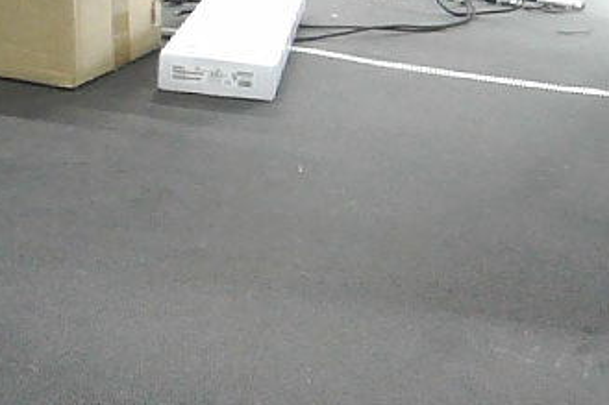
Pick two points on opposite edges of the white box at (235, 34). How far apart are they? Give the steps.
Physical span ≈ 14.4 cm
Edge pixels: (179, 28), (292, 41)
Apparent span = √((292 - 179)² + (41 - 28)²) = 114 px
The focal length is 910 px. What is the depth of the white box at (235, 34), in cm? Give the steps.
Distance = focal length × physical span / apparent span = 910 × 14.4 / 114 = 114.9 cm
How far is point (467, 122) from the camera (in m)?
1.121
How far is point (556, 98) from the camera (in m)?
1.258
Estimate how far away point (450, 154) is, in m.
1.009
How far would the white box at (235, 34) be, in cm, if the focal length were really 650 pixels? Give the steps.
Distance = focal length × physical span / apparent span = 650 × 14.4 / 114 = 82.1 cm
